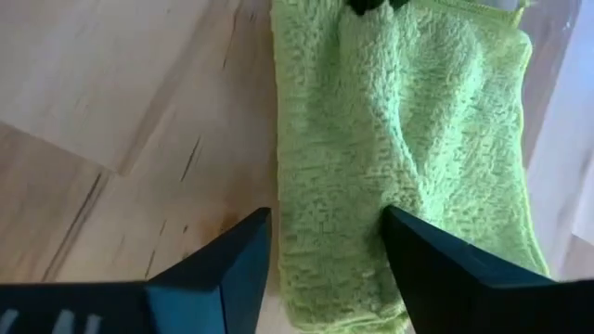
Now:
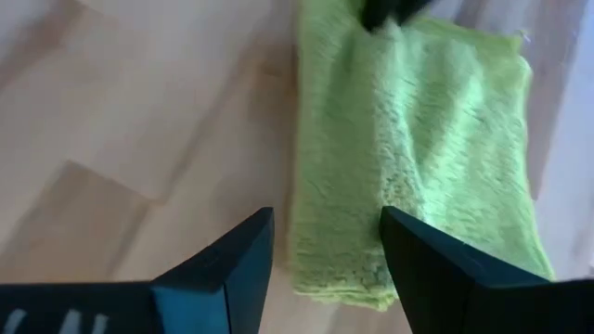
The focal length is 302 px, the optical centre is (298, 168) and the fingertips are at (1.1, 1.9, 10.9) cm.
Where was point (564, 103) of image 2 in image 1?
[561, 71]
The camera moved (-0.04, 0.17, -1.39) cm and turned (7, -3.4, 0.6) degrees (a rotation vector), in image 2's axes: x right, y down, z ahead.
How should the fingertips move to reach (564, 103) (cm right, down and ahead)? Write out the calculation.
In image 1: (561, 71)
Lens distortion: small
With the camera's turn undone = (561, 71) rotated by (-7, 3.4, -0.6) degrees = (584, 103)
Shift in x = 584 - 564 = 20 px
Pixels from centre = 584 - 298 = 286 px
Depth = (focal length * move right - pixels from centre * move ahead) / shift = (302 * (-0.04) - 286 * (-1.39)) / 20 = (-12.08 - (-397.54)) / 20 = 385.46 / 20 = 19.3 cm
Right of the camera ≈ 17.3 cm
Down from the camera ≈ -4.2 cm
From the fingertips = (right, down, depth) - fingertips = (17.3, -4.2, 19.3) - (1.1, 1.9, 10.9) = (16.2, -6.1, 8.4) cm
Would closing now pinch that exact spot? no
